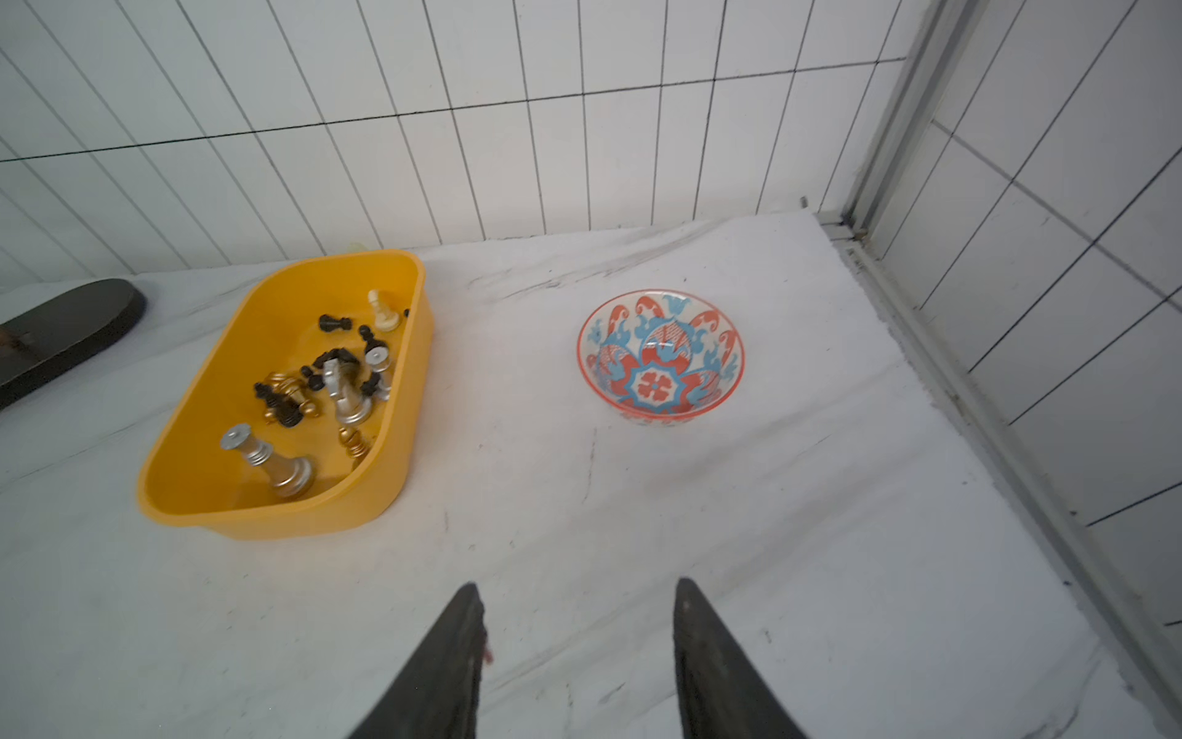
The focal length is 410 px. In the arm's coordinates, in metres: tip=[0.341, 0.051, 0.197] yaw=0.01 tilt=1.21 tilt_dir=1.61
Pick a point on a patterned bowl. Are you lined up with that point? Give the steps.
Patterned bowl: pixel (662, 357)
Spot straight below the gripper: (600, 706)
Offset right in the image ≈ 0.060 m
Offset up in the image ≈ 0.222 m
Image right, in the arm's axes = (cos(yaw), sin(yaw)) = (cos(0.01), sin(0.01)) = (1.000, 0.010)
Image up, in the arm's axes = (-sin(yaw), cos(yaw)) = (-0.010, 1.000)
Move = offset right × image right + offset up × image up = 0.060 × (1.000, 0.010) + 0.222 × (-0.010, 1.000) = (0.058, 0.223) m
New position = tip + move = (0.341, 0.051) + (0.058, 0.223) = (0.399, 0.274) m
Distance to move = √(0.058² + 0.223²) = 0.230 m
Lined up (within 0.02 m)? 0.230 ≥ 0.02, so no
